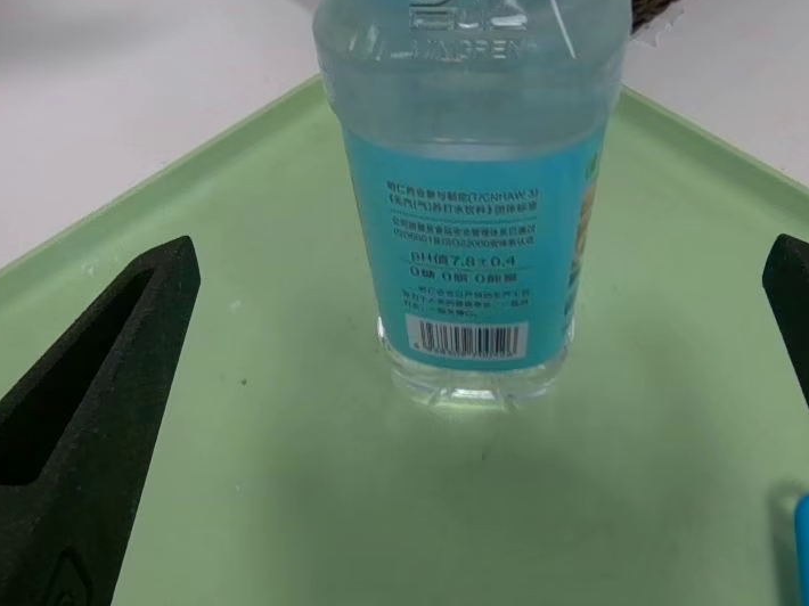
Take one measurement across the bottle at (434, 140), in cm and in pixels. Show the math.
Real span ~ 5.1 cm
Edges: (344, 140), (602, 140)
Span in pixels = 602 - 344 = 258 px
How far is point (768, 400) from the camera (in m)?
0.220
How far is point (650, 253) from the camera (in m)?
0.254
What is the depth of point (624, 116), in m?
0.289
